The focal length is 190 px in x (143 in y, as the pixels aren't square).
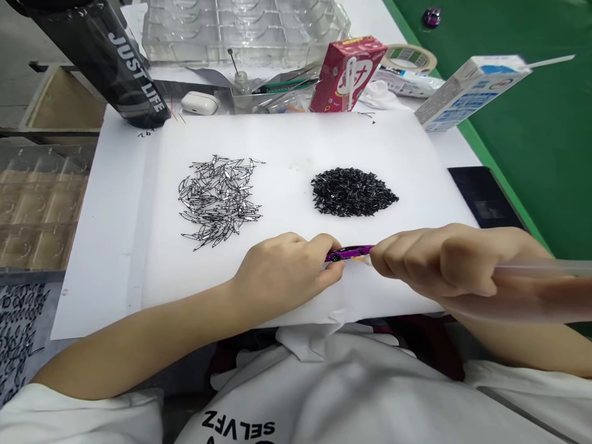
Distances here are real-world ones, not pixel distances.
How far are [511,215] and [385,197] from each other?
0.588 ft

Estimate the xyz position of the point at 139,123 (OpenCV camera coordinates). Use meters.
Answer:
(-0.251, -0.209, 0.277)

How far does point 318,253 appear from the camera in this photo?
0.534 ft

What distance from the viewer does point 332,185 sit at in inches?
10.55

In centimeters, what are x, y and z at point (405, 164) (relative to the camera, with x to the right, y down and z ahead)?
(15.4, -11.0, 31.2)

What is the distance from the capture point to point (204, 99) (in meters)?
0.298

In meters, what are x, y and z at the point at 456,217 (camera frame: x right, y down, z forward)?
(0.204, -0.008, 0.292)

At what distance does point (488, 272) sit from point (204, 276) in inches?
8.56

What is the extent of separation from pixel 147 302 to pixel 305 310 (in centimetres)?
17.0

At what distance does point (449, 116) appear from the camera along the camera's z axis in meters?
0.342

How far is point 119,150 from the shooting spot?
0.842ft

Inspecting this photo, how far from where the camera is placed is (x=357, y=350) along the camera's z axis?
0.282 meters

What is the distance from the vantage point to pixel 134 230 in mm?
227

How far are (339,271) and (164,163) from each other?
28.5 centimetres

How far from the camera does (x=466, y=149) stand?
14.74 inches

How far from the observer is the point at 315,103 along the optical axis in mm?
334
